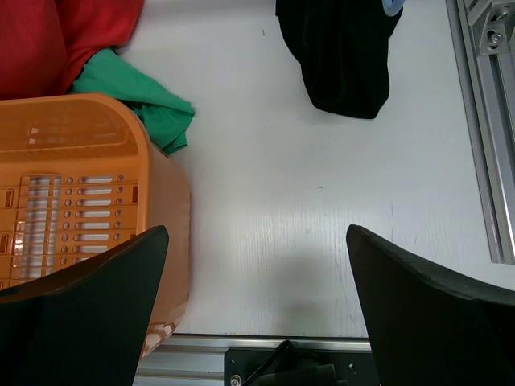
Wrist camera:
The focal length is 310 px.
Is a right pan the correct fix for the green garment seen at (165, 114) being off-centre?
no
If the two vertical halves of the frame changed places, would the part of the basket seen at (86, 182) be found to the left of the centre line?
no
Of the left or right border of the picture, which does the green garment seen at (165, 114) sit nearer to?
left
